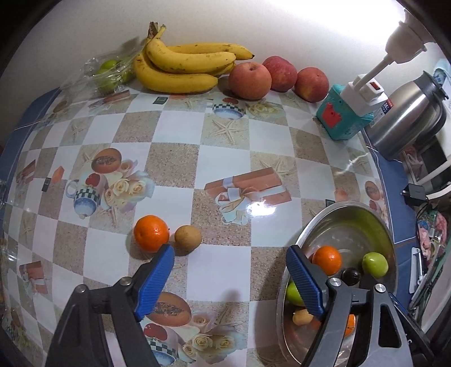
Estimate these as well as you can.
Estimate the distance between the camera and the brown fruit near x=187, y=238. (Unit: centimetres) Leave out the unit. 15.7
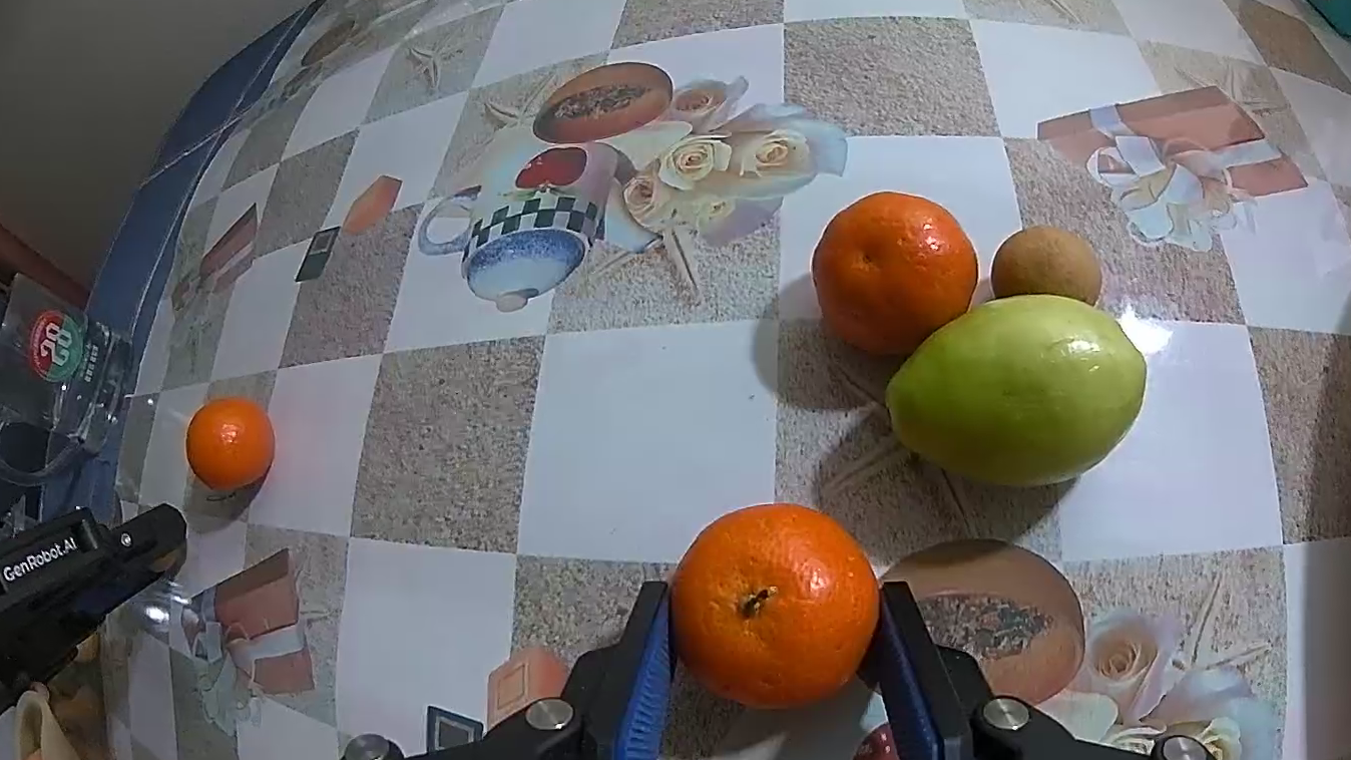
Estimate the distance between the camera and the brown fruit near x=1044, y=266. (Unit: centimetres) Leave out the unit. 12.5
